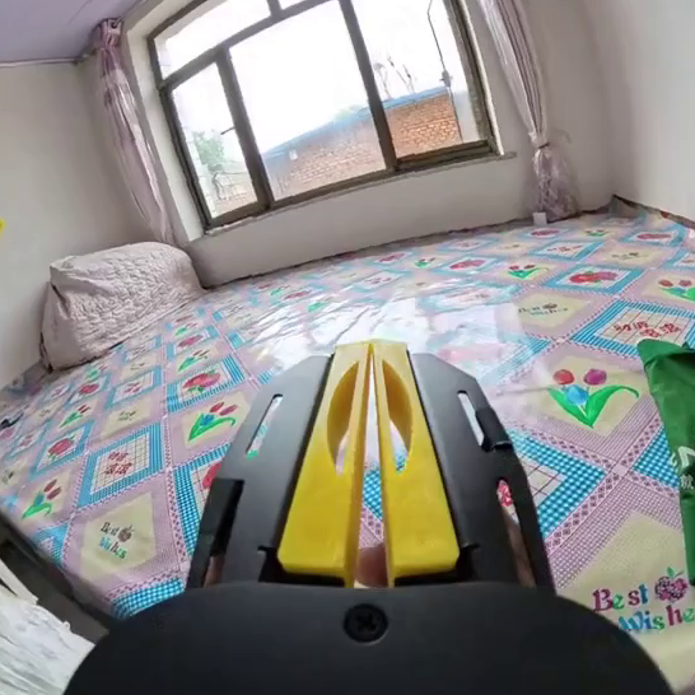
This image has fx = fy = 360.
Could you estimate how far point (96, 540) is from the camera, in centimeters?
59.8 centimeters.
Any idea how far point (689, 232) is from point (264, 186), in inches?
108.5 inches.
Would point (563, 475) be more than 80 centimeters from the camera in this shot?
No.
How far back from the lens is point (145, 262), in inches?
95.4 inches.
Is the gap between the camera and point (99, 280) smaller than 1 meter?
No.
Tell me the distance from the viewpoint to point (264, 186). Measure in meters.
2.619 meters.
